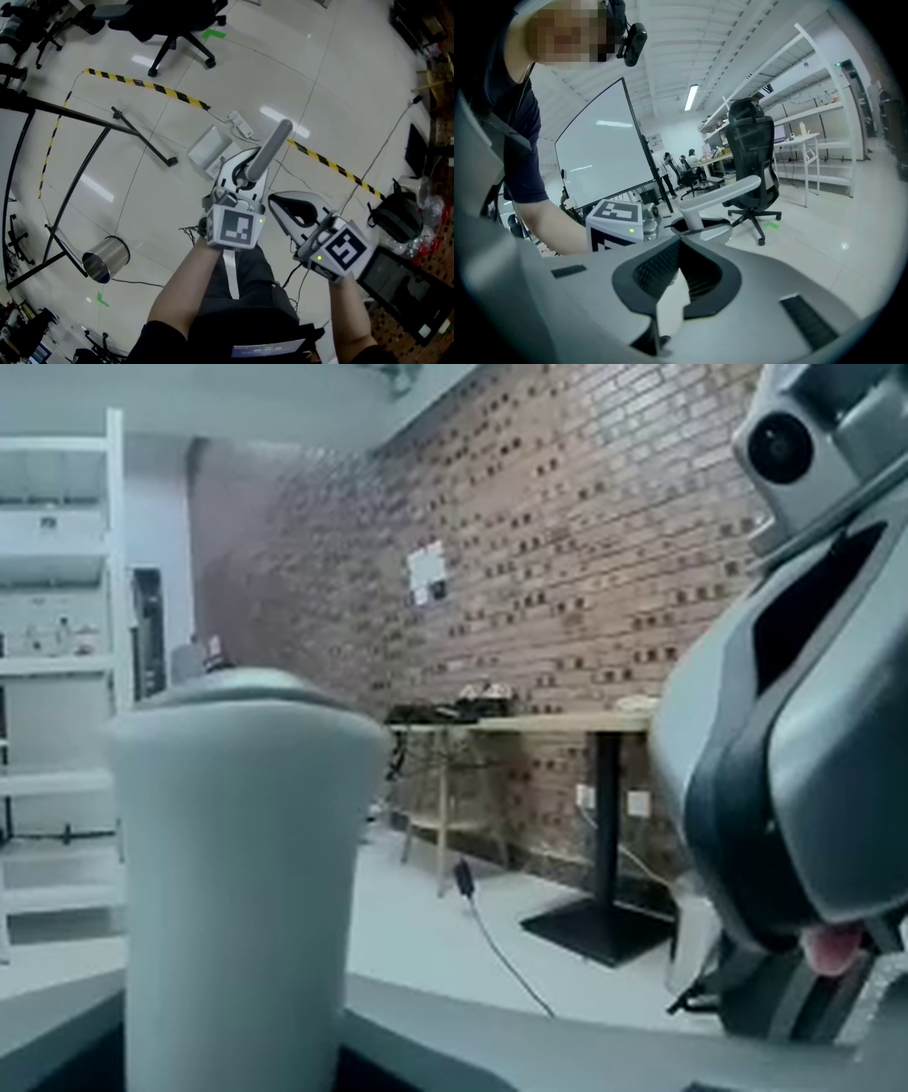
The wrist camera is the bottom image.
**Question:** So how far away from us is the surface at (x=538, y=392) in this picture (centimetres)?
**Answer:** Looks like 216.2 centimetres.

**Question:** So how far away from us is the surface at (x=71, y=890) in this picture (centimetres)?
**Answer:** Looks like 136.1 centimetres.

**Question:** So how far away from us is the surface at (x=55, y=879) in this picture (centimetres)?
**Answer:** Looks like 142.4 centimetres.

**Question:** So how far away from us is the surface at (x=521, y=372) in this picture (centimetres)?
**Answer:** Looks like 219.7 centimetres.

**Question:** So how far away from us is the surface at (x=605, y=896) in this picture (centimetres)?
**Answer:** Looks like 182.7 centimetres.

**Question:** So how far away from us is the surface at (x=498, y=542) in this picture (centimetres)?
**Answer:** Looks like 249.5 centimetres.

